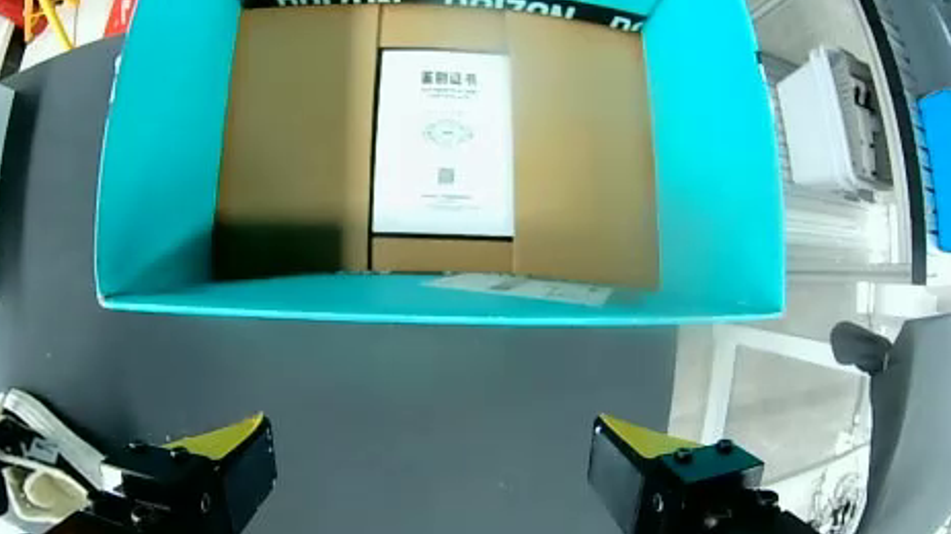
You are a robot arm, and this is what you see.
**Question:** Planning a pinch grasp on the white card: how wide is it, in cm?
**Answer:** 11.4 centimeters

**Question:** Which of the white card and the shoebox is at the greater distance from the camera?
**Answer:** the white card

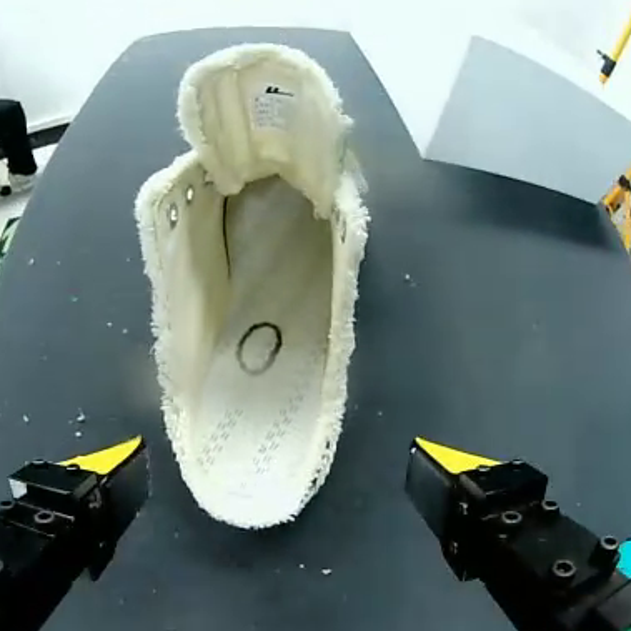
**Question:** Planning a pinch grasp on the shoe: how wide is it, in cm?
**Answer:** 8.1 centimeters

